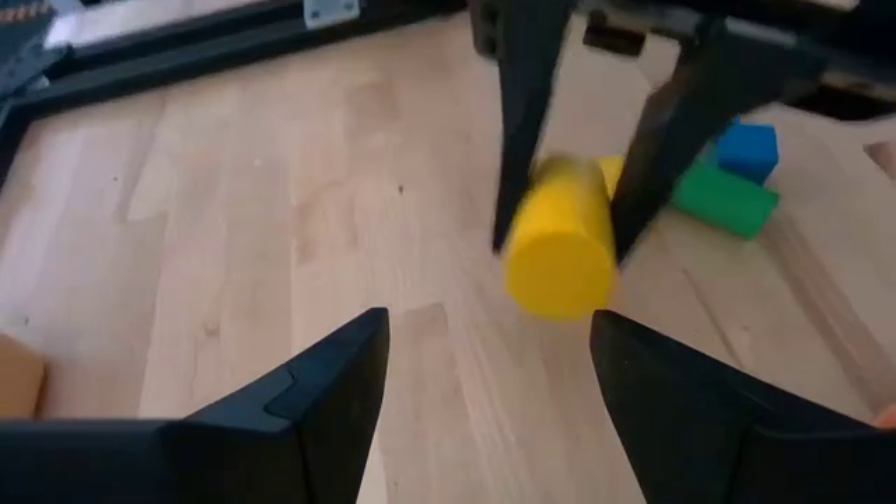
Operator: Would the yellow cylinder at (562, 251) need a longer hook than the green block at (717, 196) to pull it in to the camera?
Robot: no
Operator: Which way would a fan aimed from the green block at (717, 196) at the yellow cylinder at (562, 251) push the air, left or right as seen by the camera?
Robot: left
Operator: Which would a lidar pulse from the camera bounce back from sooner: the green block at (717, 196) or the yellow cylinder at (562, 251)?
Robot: the yellow cylinder
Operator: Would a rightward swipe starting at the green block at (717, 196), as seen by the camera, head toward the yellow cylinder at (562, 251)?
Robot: no
